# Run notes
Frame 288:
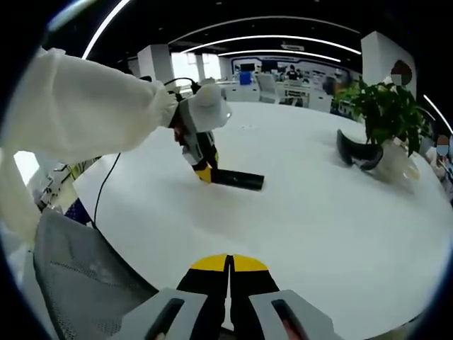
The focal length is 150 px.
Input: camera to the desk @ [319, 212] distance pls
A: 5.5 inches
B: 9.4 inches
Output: B
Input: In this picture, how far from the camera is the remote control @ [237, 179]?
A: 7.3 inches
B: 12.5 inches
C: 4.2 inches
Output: B
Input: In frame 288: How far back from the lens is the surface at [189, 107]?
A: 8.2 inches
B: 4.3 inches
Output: A
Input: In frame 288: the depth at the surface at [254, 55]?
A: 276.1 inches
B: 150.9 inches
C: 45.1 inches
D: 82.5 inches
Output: B
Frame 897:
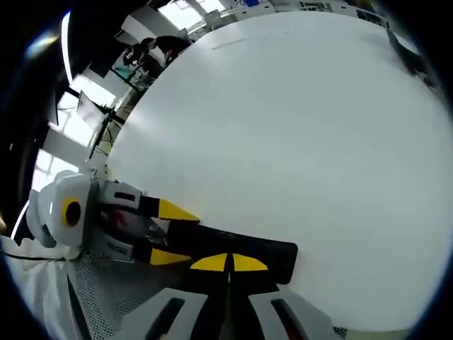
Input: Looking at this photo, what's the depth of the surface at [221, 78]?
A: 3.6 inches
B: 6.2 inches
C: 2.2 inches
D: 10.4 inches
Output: D
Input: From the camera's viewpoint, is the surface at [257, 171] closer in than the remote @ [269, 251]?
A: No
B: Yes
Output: A
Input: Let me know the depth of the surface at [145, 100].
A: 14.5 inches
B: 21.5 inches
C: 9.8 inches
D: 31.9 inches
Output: B
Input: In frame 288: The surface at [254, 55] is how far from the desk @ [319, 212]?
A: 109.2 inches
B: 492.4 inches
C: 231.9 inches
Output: C
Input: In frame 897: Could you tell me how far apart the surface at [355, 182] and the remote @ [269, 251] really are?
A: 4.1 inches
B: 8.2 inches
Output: A
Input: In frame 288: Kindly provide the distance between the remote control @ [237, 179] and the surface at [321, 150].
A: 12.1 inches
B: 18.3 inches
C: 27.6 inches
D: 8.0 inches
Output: A
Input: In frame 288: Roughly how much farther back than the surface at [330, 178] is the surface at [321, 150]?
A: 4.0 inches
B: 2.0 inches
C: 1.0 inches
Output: A
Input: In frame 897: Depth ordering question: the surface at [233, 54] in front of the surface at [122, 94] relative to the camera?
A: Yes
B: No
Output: A
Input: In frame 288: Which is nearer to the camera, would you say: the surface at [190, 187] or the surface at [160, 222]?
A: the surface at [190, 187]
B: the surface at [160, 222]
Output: B
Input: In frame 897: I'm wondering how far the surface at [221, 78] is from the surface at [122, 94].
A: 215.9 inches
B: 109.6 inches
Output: B
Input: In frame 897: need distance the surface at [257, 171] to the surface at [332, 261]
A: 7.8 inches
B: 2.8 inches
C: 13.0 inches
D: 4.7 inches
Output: D
